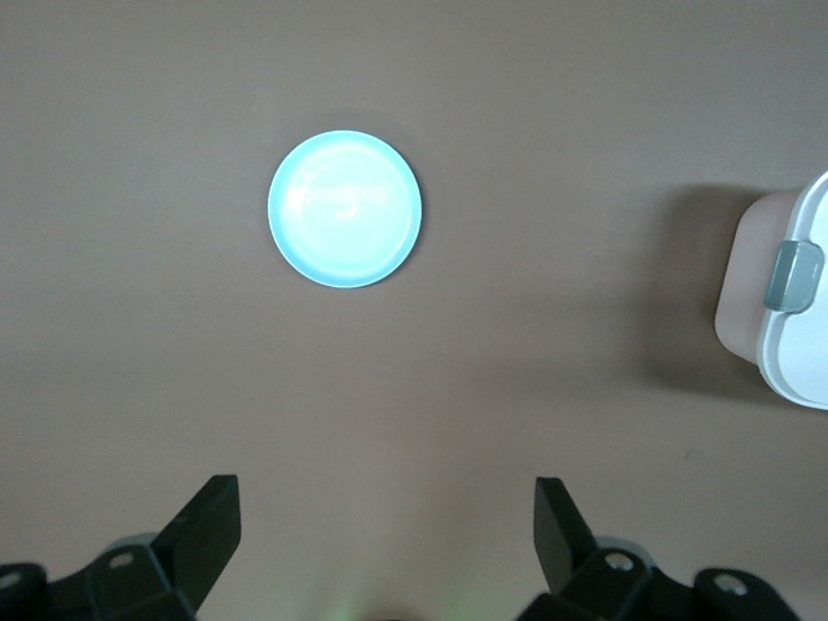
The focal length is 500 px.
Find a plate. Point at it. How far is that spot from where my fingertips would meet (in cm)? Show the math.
Where the fingertips would meet: at (386, 505), depth ≈ 16.4 cm
Plate: at (343, 201), depth ≈ 60.7 cm
Ahead = object depth - fingertip depth = 60.7 - 16.4 = 44.3 cm
Right of the fingertips ≈ -8.0 cm
Down from the fingertips ≈ -20.1 cm
Straight-line distance = √(ahead² + right² + down²) = √(44.3² + (-8.0)² + (-20.1)²) = 49.3 cm
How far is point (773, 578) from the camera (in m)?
0.676
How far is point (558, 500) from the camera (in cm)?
13.5
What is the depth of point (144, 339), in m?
0.650
